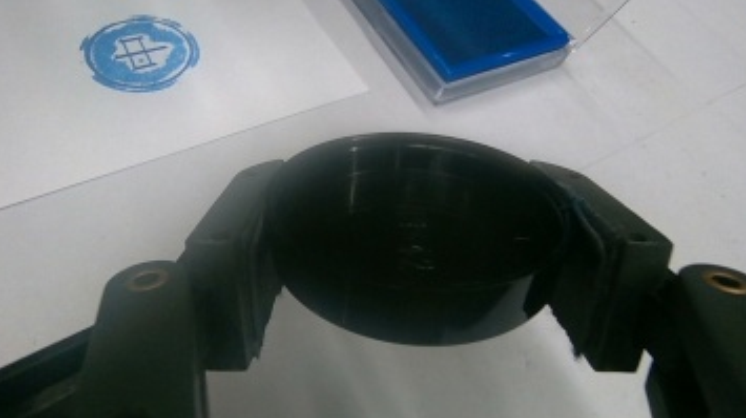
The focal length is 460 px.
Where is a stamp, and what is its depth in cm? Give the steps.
Location: (141, 51)
Opposite edges: (92, 71), (192, 37)
Size in the image = √((192 - 92)² + (71 - 37)²) = 106 px
Real size ≈ 4.1 cm
Depth = focal length × real size / size in the image = 460 × 4.1 / 106 = 17.8 cm
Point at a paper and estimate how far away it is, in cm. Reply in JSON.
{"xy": [36, 129], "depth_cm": 15.6}
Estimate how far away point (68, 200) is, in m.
0.145
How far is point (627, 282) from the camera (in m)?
0.064
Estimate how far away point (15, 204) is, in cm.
14.1
